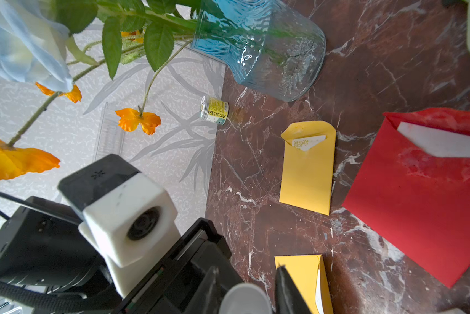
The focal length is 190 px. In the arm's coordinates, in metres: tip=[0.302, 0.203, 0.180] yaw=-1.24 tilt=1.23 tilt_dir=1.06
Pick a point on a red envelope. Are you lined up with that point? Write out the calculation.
Red envelope: at (438, 205)
Spot straight below the gripper: (412, 256)
Gap right in the image ≈ 0.029 m
Gap up in the image ≈ 0.040 m
Image right, in the arm's axes = (cos(yaw), sin(yaw)) = (cos(-1.24), sin(-1.24)) = (0.325, -0.946)
Image up, in the arm's axes = (-sin(yaw), cos(yaw)) = (0.946, 0.325)
Move = gap right * image right + gap up * image up = 0.029 * (0.325, -0.946) + 0.040 * (0.946, 0.325) = (0.047, -0.014) m
Target = tip + move = (0.302, 0.203) + (0.047, -0.014) = (0.349, 0.189) m
Distance to move = sqrt(0.047^2 + (-0.014)^2) = 0.049 m
Lined up (within 0.02 m)? 0.049 >= 0.02, so no
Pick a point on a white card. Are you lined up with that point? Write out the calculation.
White card: at (442, 143)
Spot straight below the gripper: (412, 256)
Gap right in the image ≈ 0.043 m
Gap up in the image ≈ 0.088 m
Image right, in the arm's axes = (cos(yaw), sin(yaw)) = (cos(-1.24), sin(-1.24)) = (0.325, -0.946)
Image up, in the arm's axes = (-sin(yaw), cos(yaw)) = (0.946, 0.325)
Move = gap right * image right + gap up * image up = 0.043 * (0.325, -0.946) + 0.088 * (0.946, 0.325) = (0.097, -0.012) m
Target = tip + move = (0.302, 0.203) + (0.097, -0.012) = (0.399, 0.191) m
Distance to move = sqrt(0.097^2 + (-0.012)^2) = 0.098 m
Lined up (within 0.02 m)? 0.098 >= 0.02, so no
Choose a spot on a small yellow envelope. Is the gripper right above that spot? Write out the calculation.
Small yellow envelope: at (306, 269)
Spot straight below the gripper: (412, 256)
Gap right in the image ≈ -0.135 m
Gap up in the image ≈ -0.030 m
Image right, in the arm's axes = (cos(yaw), sin(yaw)) = (cos(-1.24), sin(-1.24)) = (0.325, -0.946)
Image up, in the arm's axes = (-sin(yaw), cos(yaw)) = (0.946, 0.325)
Move = gap right * image right + gap up * image up = -0.135 * (0.325, -0.946) + (-0.030) * (0.946, 0.325) = (-0.072, 0.118) m
Target = tip + move = (0.302, 0.203) + (-0.072, 0.118) = (0.230, 0.321) m
Distance to move = sqrt((-0.072)^2 + 0.118^2) = 0.138 m
Lined up (within 0.02 m)? 0.138 >= 0.02, so no
